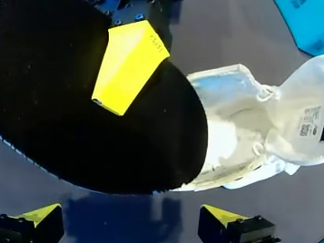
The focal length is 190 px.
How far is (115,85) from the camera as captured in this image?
0.242ft

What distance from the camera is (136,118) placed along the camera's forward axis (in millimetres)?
89

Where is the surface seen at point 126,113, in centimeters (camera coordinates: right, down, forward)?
(-1.6, -0.4, 8.5)

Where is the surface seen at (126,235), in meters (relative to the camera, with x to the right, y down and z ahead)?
(-0.037, 0.129, 0.187)

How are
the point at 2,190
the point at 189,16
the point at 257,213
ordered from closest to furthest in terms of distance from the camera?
the point at 2,190 → the point at 257,213 → the point at 189,16

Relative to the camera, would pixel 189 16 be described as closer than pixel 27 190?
No

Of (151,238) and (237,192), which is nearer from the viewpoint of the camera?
(151,238)

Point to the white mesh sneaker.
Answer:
[241, 128]

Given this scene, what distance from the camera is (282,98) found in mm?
139

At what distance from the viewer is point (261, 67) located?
0.28 m

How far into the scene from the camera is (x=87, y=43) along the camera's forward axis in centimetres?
6.8

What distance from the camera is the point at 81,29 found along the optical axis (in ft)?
0.21

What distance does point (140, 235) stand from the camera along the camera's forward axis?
0.624 ft

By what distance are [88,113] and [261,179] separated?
25.0 centimetres

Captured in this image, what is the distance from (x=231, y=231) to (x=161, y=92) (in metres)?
0.07

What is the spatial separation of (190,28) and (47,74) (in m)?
0.26

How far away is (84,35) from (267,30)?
374 mm

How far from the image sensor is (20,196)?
0.563 feet
